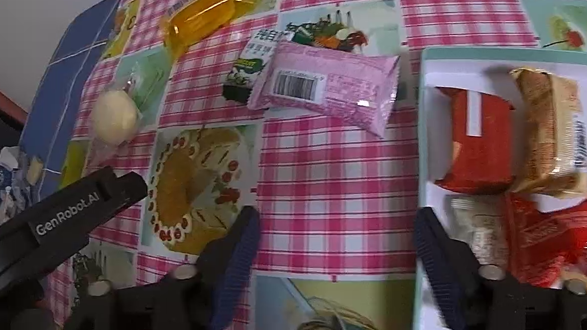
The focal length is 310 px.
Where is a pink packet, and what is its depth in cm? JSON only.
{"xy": [349, 87], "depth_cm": 21.2}
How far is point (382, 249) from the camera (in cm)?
19.5
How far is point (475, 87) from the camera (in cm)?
22.3
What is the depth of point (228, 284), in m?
0.08
